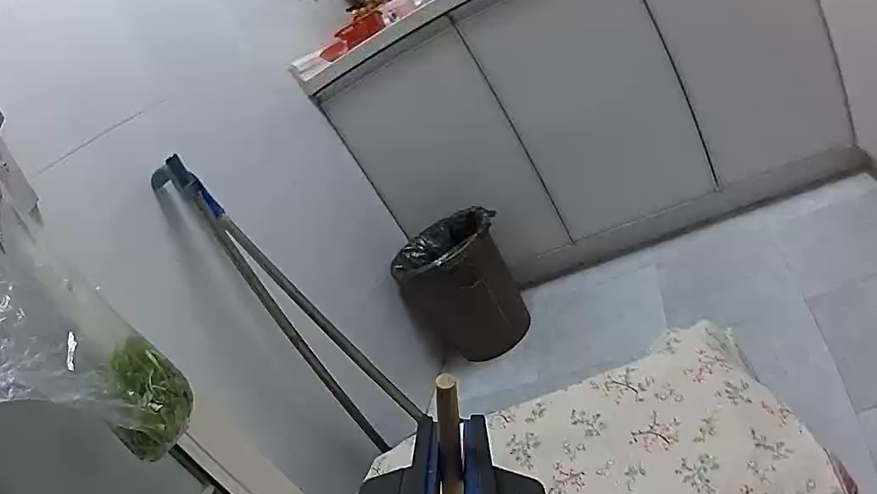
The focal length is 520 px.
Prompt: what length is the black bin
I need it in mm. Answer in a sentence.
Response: In the real world, the longest dimension of the black bin is about 369 millimeters.

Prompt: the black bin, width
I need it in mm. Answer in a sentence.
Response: The black bin is approximately 250 millimeters in width.

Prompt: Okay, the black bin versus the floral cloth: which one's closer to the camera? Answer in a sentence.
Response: In the comparison between the black bin and the floral cloth, the closer to the camera is the floral cloth.

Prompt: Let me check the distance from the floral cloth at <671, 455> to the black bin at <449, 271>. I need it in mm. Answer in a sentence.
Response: The distance of the floral cloth at <671, 455> from the black bin at <449, 271> is about 740 millimeters.

